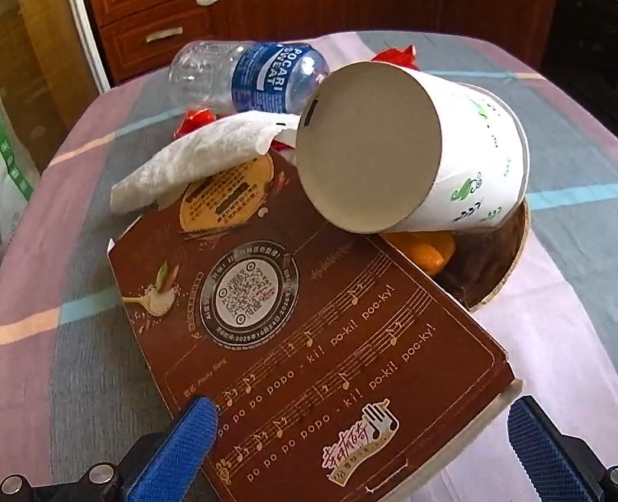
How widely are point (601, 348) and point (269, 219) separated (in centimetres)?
16.9

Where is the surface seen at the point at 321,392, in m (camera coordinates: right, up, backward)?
(0.003, -0.042, -0.103)

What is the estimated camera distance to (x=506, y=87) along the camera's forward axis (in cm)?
31.4

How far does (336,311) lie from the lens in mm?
115

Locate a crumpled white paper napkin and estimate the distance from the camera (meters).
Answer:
[193, 165], 0.172 meters

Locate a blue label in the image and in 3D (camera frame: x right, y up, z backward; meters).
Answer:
(252, 73), at (-0.041, 0.121, -0.224)

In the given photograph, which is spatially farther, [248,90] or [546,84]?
[546,84]

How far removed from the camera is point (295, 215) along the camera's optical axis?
0.463 ft

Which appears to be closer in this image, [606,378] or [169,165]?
[606,378]

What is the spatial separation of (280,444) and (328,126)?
4.01 inches

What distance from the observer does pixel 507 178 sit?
0.372 feet

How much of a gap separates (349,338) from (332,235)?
1.53 inches

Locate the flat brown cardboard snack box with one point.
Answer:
(311, 354)

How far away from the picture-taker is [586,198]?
0.653 ft

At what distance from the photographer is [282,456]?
3.82 inches

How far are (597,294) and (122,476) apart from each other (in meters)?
0.220

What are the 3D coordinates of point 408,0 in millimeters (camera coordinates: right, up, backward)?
(315, 931, -1053)

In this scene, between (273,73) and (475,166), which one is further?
(273,73)

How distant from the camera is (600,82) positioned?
0.602m

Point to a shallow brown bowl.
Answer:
[494,271]

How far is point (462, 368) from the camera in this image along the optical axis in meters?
0.090
